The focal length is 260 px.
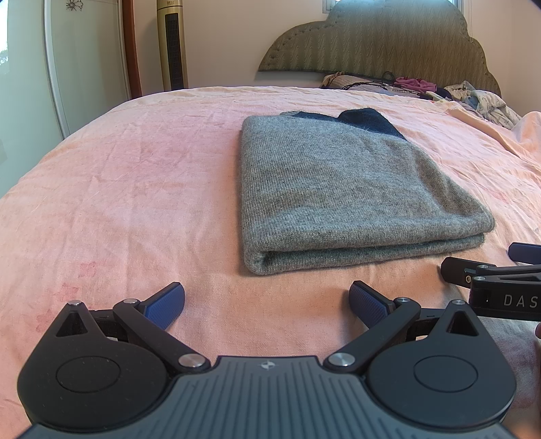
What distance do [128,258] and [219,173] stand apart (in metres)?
0.131

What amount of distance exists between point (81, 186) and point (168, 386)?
0.288 metres

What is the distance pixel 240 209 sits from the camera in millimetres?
209

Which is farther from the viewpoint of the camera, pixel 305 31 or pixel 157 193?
pixel 305 31

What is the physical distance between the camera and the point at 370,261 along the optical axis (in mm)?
164

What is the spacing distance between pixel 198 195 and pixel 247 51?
4.469 ft

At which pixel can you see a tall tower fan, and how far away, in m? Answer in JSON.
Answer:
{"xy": [172, 43], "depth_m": 0.966}

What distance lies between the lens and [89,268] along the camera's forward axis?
150mm

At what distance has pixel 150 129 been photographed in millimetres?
385

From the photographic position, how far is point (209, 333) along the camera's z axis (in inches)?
4.87

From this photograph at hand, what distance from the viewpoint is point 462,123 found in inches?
20.35

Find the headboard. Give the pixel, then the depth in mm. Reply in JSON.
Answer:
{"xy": [380, 42], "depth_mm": 1171}

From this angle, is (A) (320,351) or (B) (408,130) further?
(B) (408,130)

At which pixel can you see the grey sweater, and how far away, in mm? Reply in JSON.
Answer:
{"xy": [342, 198], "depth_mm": 178}

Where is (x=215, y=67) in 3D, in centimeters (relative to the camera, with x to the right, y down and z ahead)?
(-31.0, -87.1, 125.5)

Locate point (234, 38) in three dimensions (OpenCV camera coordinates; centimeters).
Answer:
(-19.7, -101.5, 115.9)

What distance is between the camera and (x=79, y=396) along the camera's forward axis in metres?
0.035

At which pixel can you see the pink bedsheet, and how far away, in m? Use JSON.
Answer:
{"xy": [117, 188], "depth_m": 0.236}

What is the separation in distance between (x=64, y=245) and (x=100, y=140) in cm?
27.8

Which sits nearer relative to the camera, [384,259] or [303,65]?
[384,259]

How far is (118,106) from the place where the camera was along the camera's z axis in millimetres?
597
